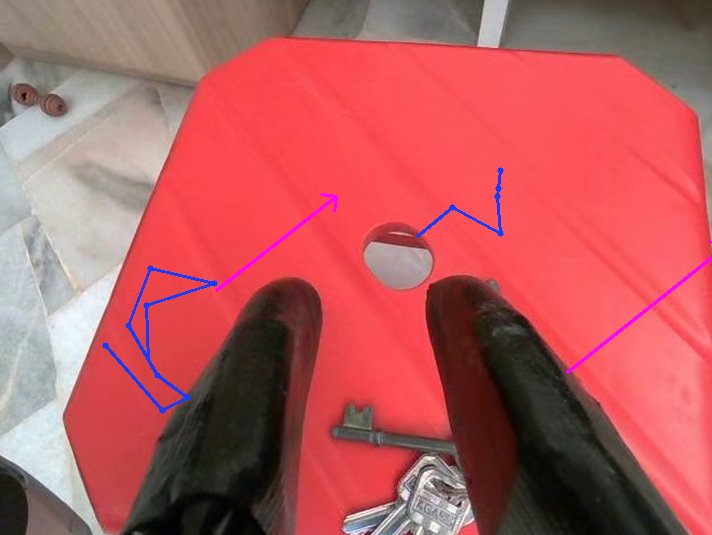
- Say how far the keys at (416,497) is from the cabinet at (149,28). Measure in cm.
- 73.8 cm
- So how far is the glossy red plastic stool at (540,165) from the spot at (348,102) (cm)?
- 10.0 cm
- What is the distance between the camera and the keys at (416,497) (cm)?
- 16.0 cm
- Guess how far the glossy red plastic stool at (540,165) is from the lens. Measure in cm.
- 21.1 cm
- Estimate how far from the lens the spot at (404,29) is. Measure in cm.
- 88.6 cm
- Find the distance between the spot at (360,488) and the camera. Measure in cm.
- 16.6 cm
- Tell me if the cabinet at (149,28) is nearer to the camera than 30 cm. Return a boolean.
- False
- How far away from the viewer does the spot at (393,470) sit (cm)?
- 16.7 cm
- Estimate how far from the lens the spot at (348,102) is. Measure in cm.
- 23.8 cm
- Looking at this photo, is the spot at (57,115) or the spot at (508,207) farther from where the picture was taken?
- The spot at (57,115)
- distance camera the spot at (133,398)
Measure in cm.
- 19.2 cm
